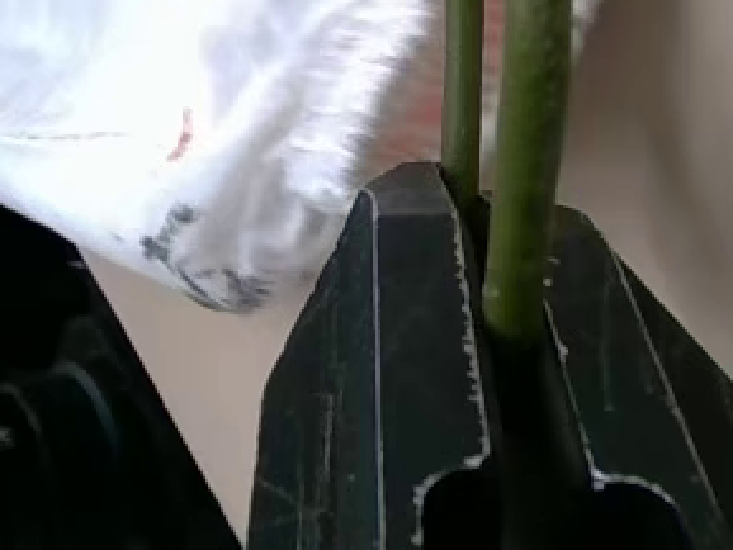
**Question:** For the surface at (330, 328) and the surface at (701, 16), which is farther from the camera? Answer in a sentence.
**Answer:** Ranking the surface at (330, 328) and the surface at (701, 16) by depth, the farther comes out as the surface at (701, 16).

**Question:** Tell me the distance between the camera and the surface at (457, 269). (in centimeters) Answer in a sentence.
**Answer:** The surface at (457, 269) has a depth from the camera of 7.2 centimetres.

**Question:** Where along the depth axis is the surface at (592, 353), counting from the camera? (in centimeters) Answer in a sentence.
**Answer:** Looking through the camera, the surface at (592, 353) is about 6.6 centimetres away.

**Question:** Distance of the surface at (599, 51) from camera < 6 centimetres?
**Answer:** No

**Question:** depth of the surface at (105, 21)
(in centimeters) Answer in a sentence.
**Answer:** The camera sees the surface at (105, 21) at a depth of 19.6 centimetres.

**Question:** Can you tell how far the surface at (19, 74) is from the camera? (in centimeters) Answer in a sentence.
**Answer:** Along the camera's viewing axis, the surface at (19, 74) is 23.1 centimetres out.

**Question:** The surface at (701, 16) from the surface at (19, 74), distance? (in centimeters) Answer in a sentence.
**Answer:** The 3D distance between the surface at (701, 16) and the surface at (19, 74) comes to 17.3 centimetres.

